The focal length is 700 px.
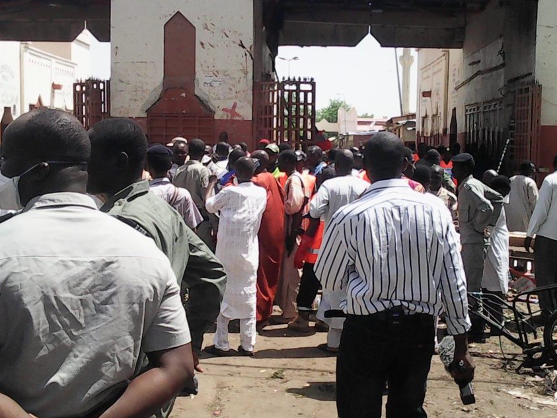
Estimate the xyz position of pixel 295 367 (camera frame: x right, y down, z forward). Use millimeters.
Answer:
(135, 1292, 5741)

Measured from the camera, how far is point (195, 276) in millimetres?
2761

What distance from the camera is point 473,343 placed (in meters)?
6.41

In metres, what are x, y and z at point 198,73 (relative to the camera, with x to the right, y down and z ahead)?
(-1.51, -2.56, 13.26)

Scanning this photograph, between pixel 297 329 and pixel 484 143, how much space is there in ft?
37.0

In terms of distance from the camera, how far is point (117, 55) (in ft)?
43.3

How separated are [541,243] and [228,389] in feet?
11.5

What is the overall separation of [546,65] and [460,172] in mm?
7834

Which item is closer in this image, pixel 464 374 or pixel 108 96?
pixel 464 374

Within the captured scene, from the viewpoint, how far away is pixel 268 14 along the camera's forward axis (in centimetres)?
1597

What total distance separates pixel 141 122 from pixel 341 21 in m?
6.54

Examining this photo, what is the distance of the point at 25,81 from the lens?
891 inches

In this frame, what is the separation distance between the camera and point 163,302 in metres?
1.76

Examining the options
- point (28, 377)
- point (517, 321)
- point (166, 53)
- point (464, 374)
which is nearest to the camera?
point (28, 377)

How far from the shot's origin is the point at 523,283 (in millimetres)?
7670

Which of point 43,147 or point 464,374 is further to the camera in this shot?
point 464,374

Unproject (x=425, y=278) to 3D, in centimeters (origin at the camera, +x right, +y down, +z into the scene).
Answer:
(63, 30, 304)

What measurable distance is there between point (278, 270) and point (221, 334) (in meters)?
1.01

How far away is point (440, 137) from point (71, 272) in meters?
22.5

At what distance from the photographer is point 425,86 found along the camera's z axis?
26.7 meters

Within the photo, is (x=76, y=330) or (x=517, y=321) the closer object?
(x=76, y=330)

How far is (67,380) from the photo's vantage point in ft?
5.28

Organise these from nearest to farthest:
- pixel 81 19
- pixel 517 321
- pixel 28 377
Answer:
1. pixel 28 377
2. pixel 517 321
3. pixel 81 19
